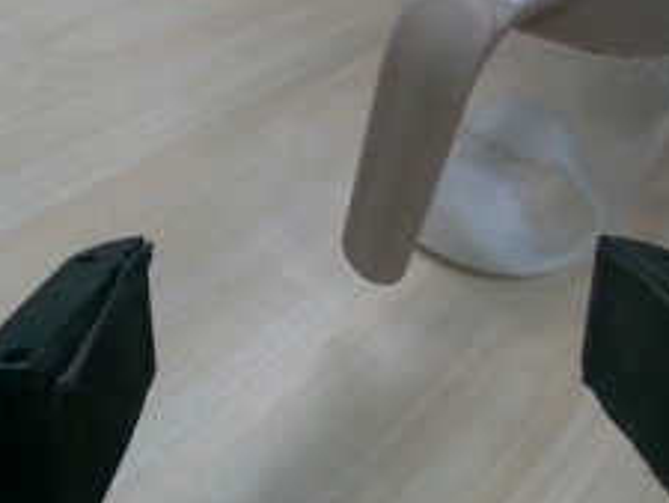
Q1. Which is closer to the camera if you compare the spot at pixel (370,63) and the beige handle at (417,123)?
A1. beige handle at (417,123)

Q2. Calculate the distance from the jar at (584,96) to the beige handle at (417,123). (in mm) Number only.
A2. 43

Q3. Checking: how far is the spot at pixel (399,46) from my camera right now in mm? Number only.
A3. 113

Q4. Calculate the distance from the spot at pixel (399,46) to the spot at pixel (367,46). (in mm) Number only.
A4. 147

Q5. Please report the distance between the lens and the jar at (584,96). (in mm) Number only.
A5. 137

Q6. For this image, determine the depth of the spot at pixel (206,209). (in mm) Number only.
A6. 190

